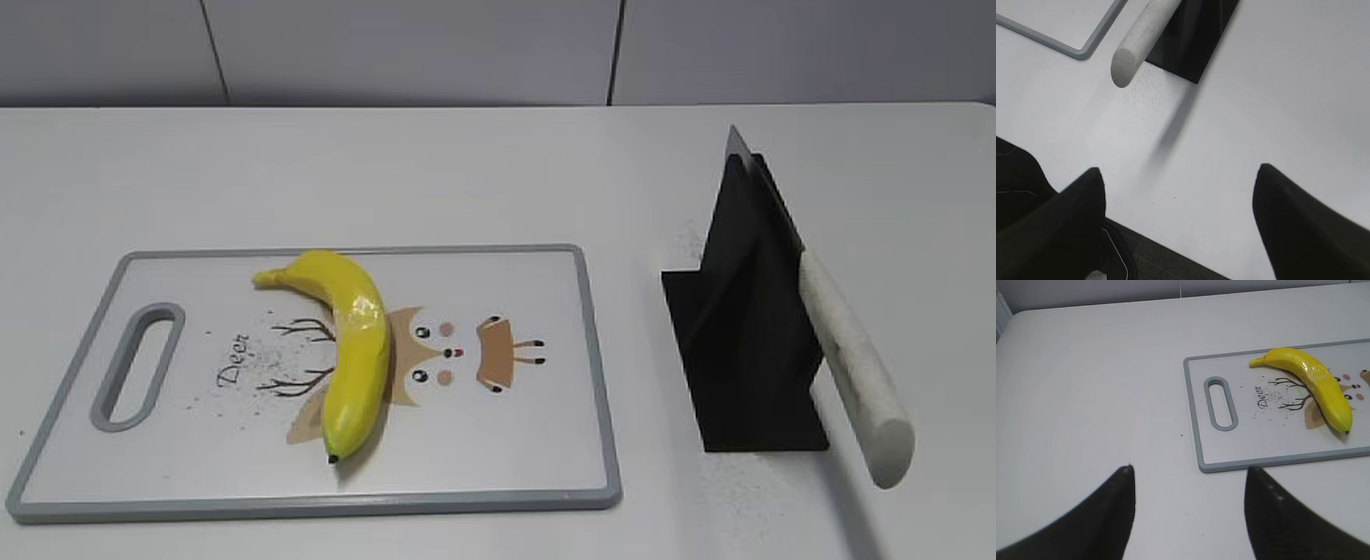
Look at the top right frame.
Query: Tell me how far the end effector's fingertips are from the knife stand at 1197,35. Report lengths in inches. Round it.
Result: Around 11 inches to the knife stand at 1197,35.
